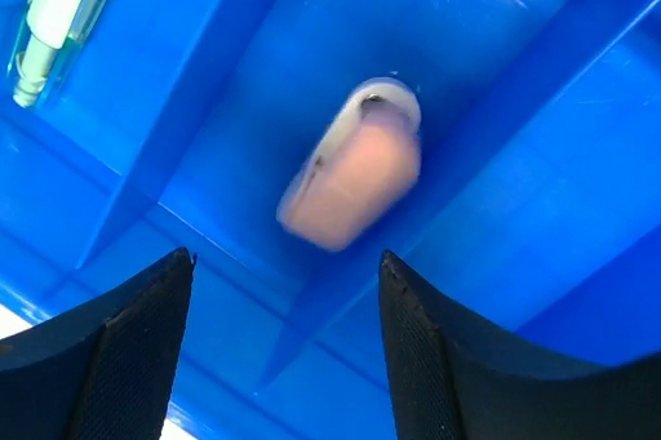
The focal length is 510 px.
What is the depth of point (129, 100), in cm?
21.4
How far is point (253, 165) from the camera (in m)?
0.214
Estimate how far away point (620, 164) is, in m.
0.177
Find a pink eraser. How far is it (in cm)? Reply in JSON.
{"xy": [372, 169], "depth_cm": 14.6}
